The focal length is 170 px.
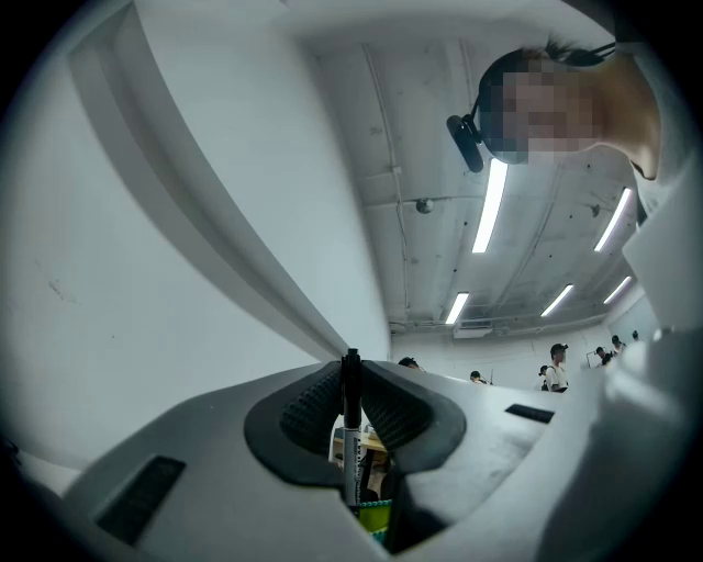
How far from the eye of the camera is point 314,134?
798 millimetres

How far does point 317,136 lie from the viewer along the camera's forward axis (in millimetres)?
843

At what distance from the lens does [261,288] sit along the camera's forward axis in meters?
0.649

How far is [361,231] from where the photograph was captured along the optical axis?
1781 millimetres

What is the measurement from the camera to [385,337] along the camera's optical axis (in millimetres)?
3329

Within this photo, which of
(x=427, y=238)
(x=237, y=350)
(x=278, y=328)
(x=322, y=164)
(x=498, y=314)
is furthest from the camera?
(x=498, y=314)

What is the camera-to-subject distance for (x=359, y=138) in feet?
4.506

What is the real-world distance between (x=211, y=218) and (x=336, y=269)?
2.391 ft

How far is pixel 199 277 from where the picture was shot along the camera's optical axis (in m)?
0.401

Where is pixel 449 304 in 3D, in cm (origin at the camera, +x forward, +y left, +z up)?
(366.1, -245.7, -60.2)

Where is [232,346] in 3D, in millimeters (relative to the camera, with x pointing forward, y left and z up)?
(492, 409, -234)

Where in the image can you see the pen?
[349,439]

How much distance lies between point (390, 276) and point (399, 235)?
34.79 inches

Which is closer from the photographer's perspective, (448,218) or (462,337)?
(448,218)

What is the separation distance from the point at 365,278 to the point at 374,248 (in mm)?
827

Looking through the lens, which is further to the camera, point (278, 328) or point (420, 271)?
point (420, 271)

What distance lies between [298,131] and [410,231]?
6.823ft

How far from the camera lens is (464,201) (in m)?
1.787
